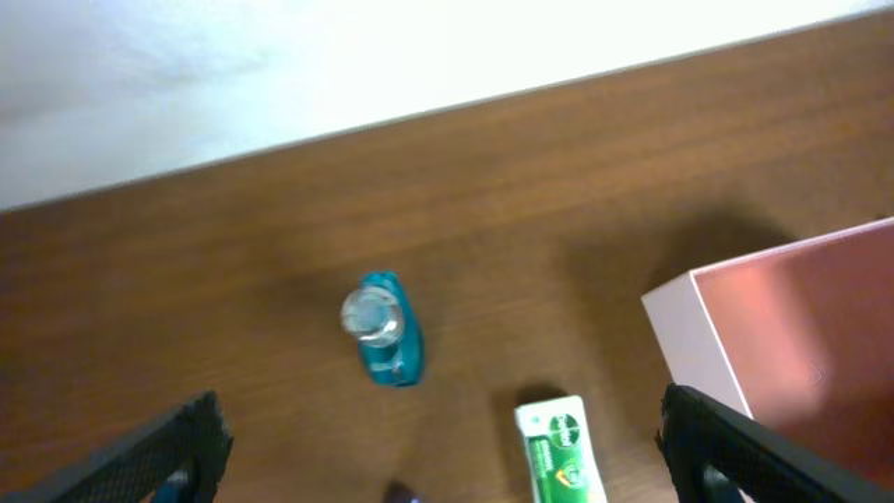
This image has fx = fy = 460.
A bar sliding in from the right side of the image would reach which one last, the blue mouthwash bottle at pixel 377,313 or the green Dettol soap pack at pixel 551,419? -> the blue mouthwash bottle
To set a block down between the green Dettol soap pack at pixel 551,419 and the blue mouthwash bottle at pixel 377,313 in the image, which side of the blue mouthwash bottle at pixel 377,313 should it go on, right or left? -> right
Suppose the gripper picks items starting from the bottom of the frame and working up. Which of the green Dettol soap pack at pixel 551,419 or the blue mouthwash bottle at pixel 377,313 does it pick second? -> the blue mouthwash bottle
